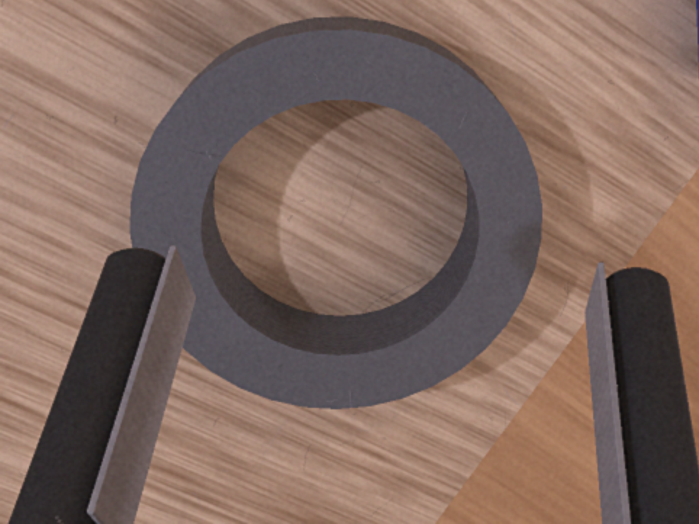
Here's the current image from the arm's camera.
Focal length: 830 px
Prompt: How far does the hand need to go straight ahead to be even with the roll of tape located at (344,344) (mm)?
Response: 50

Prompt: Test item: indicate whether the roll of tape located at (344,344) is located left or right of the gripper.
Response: left

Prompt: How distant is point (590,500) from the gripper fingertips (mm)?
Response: 207

